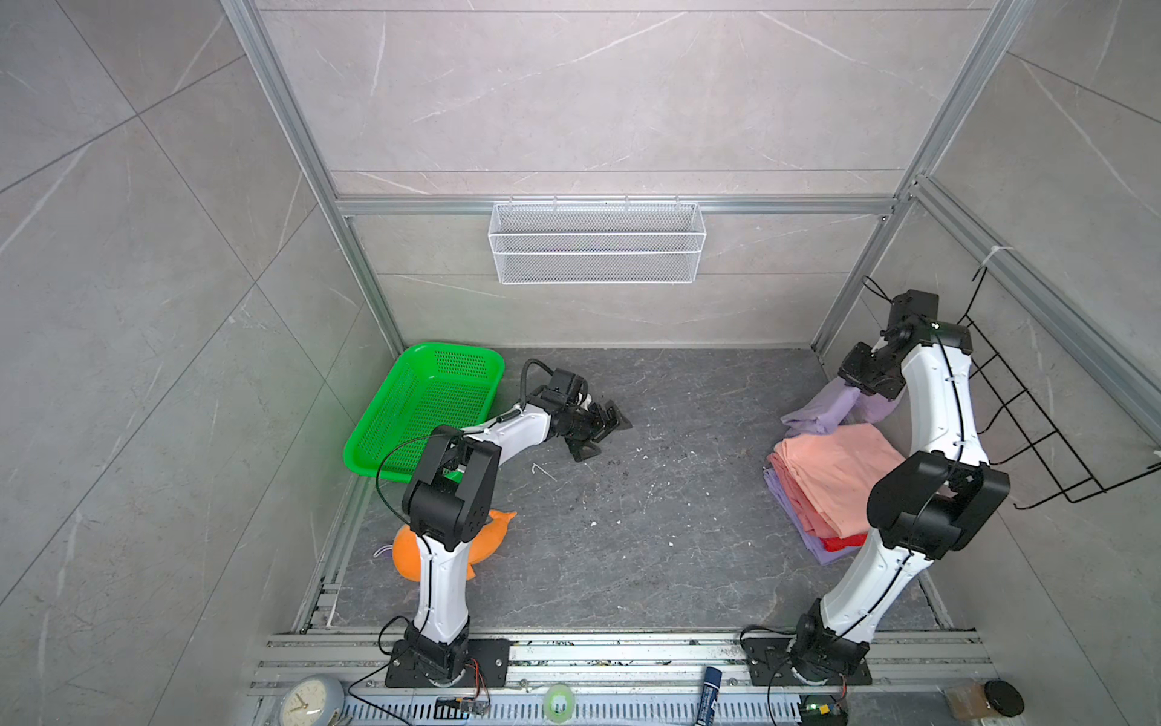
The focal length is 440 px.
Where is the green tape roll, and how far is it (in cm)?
(554, 691), 72.3 cm
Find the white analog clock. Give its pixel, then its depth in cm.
(320, 700), 68.2 cm
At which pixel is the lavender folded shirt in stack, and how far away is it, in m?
(824, 557), 0.858 m
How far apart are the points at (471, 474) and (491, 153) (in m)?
0.652
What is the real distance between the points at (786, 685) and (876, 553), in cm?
32.7
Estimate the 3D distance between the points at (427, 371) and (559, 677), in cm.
76.2
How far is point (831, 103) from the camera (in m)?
0.804
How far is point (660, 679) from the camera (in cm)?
74.1
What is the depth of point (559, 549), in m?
0.878
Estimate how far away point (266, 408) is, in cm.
76.5
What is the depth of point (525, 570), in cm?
85.4
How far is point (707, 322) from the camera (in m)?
1.202
